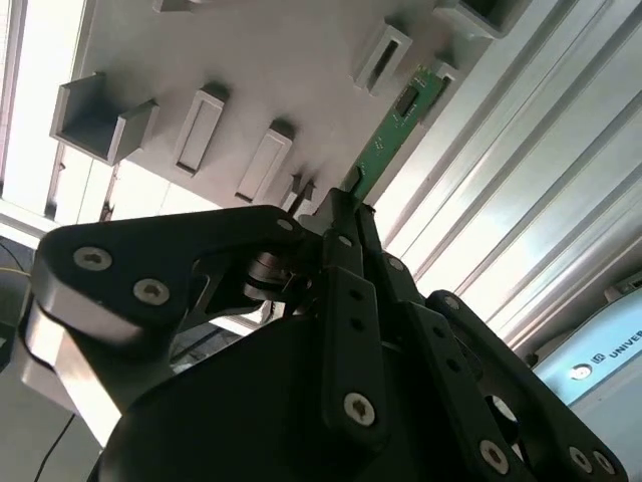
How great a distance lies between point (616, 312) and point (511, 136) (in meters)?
0.156

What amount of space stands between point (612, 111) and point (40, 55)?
36.4 cm

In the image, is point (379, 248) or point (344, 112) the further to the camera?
point (344, 112)

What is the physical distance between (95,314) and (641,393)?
433mm

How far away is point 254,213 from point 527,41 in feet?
0.700

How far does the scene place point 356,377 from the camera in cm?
7.1

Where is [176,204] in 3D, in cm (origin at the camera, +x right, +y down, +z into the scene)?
(-10.8, -2.5, 30.0)

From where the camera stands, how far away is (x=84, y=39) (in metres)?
0.241

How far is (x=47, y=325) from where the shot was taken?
7.2 centimetres

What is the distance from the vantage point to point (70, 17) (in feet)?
0.773

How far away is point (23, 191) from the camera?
0.981 feet

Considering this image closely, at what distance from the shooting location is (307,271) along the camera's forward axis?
11.6 centimetres

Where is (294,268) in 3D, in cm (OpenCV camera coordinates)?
(-0.7, 0.9, 11.5)

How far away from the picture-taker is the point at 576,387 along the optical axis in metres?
0.325

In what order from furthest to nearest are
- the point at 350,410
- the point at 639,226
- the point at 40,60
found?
the point at 639,226 → the point at 40,60 → the point at 350,410

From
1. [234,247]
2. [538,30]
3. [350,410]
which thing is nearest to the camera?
[350,410]

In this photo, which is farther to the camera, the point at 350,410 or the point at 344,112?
the point at 344,112

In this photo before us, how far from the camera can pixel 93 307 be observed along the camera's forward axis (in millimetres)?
68

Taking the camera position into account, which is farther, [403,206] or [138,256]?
[403,206]

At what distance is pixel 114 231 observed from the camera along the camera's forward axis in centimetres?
8.3

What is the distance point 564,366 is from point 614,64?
0.222 metres

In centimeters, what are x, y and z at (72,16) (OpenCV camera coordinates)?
(-14.8, -13.2, 23.5)

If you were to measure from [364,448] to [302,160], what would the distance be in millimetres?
226
